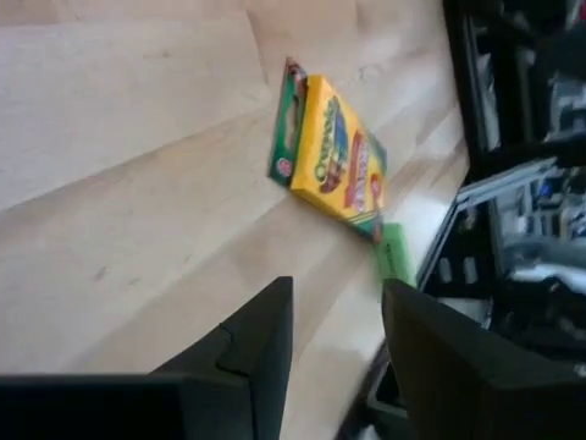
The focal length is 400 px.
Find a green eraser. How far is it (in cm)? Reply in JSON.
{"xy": [392, 246], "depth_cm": 29.1}
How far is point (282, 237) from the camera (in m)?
0.201
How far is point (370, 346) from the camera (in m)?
0.276
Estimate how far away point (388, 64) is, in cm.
33.4
